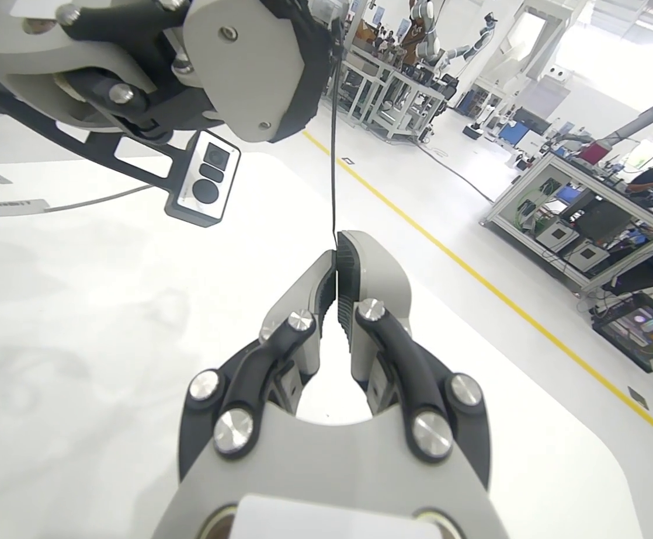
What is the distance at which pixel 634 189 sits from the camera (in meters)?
2.367

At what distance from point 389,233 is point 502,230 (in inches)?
78.66

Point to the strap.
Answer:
(333,160)

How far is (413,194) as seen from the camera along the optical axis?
110.18 inches

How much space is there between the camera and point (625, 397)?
72.69 inches

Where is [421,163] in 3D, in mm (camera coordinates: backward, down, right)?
(-3726, -1610, 1431)

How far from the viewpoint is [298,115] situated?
11.5 cm

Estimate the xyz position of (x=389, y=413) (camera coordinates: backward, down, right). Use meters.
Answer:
(-0.065, 0.034, 0.015)

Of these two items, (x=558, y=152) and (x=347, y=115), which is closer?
(x=558, y=152)

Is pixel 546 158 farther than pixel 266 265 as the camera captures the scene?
Yes

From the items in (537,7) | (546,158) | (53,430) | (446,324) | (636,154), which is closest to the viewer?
(53,430)

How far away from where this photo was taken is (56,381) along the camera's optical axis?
0.265 m

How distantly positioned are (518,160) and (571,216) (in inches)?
121.05

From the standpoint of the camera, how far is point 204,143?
0.194 m

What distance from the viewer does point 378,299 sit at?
0.098m

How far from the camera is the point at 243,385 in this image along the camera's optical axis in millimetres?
69

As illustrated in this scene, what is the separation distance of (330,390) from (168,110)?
35.2 cm

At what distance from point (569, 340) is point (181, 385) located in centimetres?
277.3
